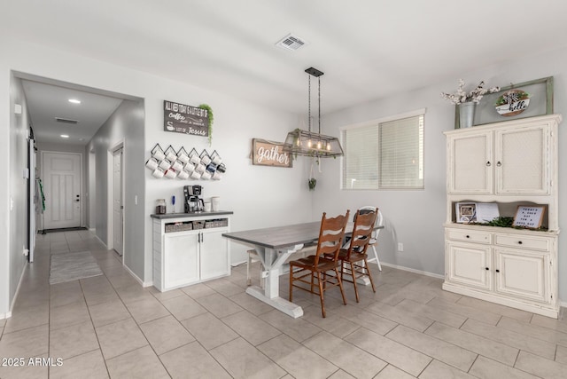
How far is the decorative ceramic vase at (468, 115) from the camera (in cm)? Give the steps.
Edges: (467, 101), (467, 127)
Physical size ≈ 30.9 cm
Size in pixels = 127 - 101 = 26 px
Focal length ≈ 280 px
Depth = focal length × physical size / size in pixels = 280 × 30.9 / 26 = 332.8 cm
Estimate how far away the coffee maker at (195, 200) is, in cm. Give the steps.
Edges: (193, 184), (193, 212)
Physical size ≈ 37.2 cm
Size in pixels = 212 - 184 = 28 px
Depth = focal length × physical size / size in pixels = 280 × 37.2 / 28 = 372.0 cm
